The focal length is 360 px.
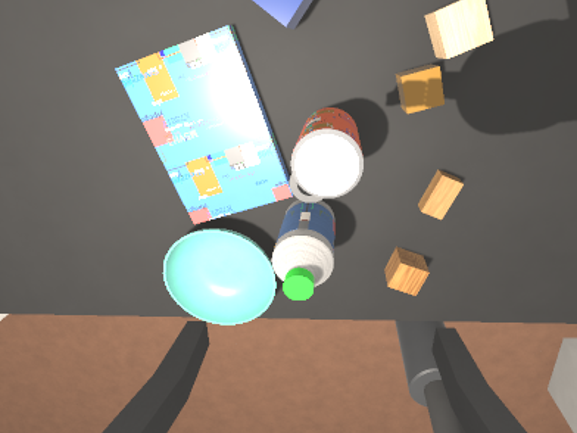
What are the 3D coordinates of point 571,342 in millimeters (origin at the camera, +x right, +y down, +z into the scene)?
(1106, 490, 1336)

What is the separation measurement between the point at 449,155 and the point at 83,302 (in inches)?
23.01

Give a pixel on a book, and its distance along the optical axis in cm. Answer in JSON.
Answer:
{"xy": [208, 125], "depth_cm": 42.2}

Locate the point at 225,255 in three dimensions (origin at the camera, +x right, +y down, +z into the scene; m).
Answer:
(-0.087, 0.054, 0.517)

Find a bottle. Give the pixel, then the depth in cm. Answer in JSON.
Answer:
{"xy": [305, 248], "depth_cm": 36.9}

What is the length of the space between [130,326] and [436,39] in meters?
1.65

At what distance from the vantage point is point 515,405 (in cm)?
155.3

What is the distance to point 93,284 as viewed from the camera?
1.895ft

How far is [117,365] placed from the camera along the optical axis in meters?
1.74

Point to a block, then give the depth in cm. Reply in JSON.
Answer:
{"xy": [420, 89], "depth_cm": 35.2}

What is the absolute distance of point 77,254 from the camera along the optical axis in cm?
55.5

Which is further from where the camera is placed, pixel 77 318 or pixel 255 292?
pixel 77 318

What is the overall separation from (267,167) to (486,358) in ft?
4.86

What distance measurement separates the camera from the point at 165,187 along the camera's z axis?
48.7 cm

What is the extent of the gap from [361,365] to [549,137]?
4.530 feet

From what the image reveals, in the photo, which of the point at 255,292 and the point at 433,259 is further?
the point at 255,292

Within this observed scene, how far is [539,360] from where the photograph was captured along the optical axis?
1.43 metres

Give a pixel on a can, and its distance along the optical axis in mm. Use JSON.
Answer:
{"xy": [328, 155], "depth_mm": 312}

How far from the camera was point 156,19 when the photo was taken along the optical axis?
1.297 feet

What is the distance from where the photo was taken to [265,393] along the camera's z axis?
170.7 cm

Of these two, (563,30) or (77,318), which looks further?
(77,318)
